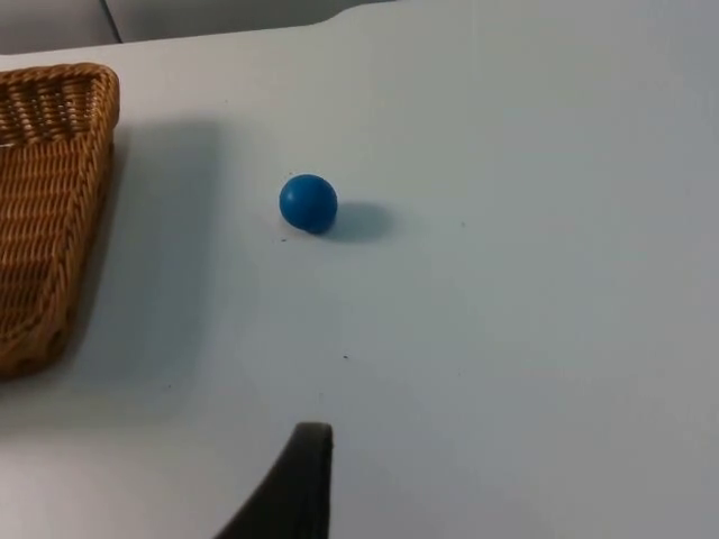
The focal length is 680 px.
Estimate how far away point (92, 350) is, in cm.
47.6
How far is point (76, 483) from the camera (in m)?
0.414
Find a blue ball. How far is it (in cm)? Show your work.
Position in the image: (308, 197)
Endpoints: (282, 189), (335, 216)
Span in pixels = √((335 - 282)² + (216 - 189)²) = 59 px
Physical span ≈ 4.4 cm
Distance = focal length × physical span / span in pixels = 680 × 4.4 / 59 = 50.7 cm
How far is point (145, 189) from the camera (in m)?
0.581
